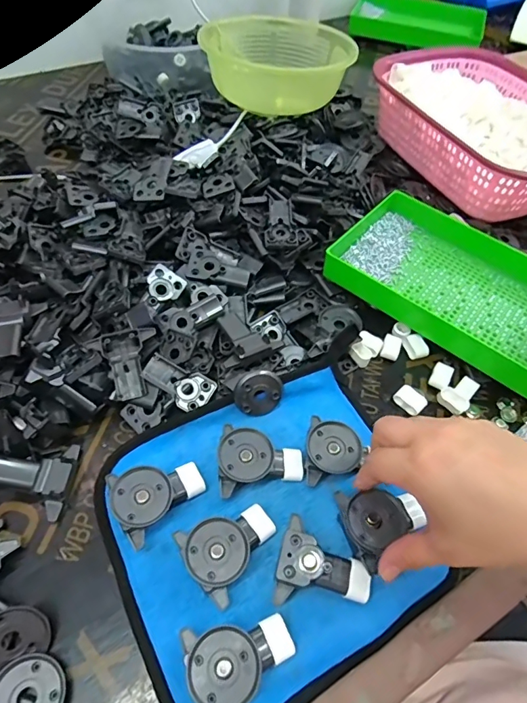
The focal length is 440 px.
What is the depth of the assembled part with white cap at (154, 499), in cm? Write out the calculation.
Opposite edges: (115, 517), (196, 465)
True size ≈ 7.2 cm
Size in pixels = √((196 - 115)² + (517 - 465)²) = 96 px
Depth = focal length × true size / size in pixels = 440 × 7.2 / 96 = 33.0 cm
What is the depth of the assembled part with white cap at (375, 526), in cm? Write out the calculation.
Opposite edges: (340, 521), (426, 521)
True size ≈ 6.2 cm
Size in pixels = 426 - 340 = 86 px
Depth = focal length × true size / size in pixels = 440 × 6.2 / 86 = 31.7 cm
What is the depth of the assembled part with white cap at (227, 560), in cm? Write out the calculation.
Opposite edges: (187, 568), (276, 529)
True size ≈ 6.9 cm
Size in pixels = √((276 - 187)² + (568 - 529)²) = 97 px
Depth = focal length × true size / size in pixels = 440 × 6.9 / 97 = 31.3 cm
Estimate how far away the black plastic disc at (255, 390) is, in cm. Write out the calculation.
Opposite edges: (233, 393), (282, 393)
True size ≈ 4.2 cm
Size in pixels = 282 - 233 = 49 px
Depth = focal length × true size / size in pixels = 440 × 4.2 / 49 = 37.7 cm
